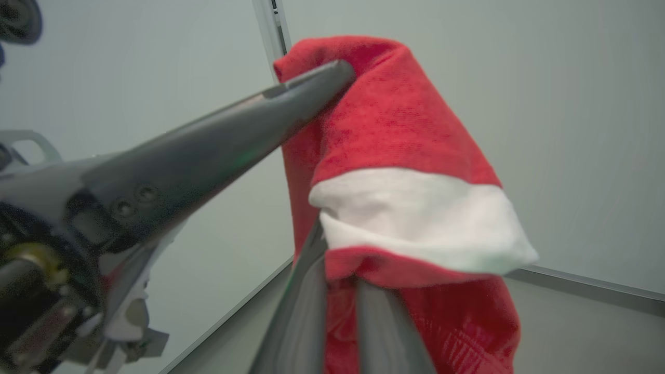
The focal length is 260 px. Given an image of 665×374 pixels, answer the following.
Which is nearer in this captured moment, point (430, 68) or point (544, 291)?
point (430, 68)

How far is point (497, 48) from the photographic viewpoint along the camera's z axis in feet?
1.515

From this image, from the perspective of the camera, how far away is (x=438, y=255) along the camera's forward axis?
0.069 meters

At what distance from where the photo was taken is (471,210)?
77mm

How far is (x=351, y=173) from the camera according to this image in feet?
0.266

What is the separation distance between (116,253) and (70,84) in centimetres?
49.3

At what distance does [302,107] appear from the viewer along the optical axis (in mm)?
87

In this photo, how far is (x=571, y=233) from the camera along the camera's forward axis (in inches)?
20.32

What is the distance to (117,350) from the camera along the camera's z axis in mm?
92

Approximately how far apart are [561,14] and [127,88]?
2.413 ft

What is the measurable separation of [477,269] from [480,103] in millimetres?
556

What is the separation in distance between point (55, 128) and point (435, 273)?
0.553m

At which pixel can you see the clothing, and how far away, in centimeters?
[395, 130], 8.3 centimeters

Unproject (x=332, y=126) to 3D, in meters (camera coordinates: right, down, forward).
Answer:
(0.000, -0.021, 0.091)

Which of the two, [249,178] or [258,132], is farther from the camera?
[249,178]

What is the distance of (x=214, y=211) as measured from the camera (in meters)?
0.580

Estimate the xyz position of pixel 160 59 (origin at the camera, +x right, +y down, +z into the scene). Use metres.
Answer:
(-0.317, -0.235, 0.462)

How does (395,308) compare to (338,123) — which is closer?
(395,308)
